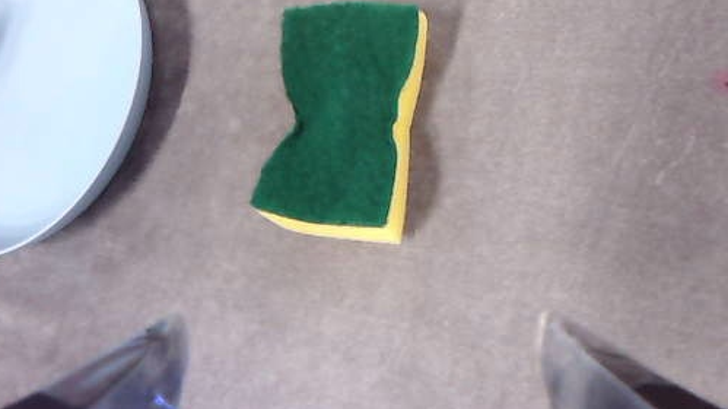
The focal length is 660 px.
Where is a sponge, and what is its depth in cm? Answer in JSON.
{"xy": [333, 183], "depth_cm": 28.1}
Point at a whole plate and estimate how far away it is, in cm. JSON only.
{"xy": [38, 31], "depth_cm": 40.7}
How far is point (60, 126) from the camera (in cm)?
38.4
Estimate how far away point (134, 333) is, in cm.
34.4
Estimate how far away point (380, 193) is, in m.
0.274
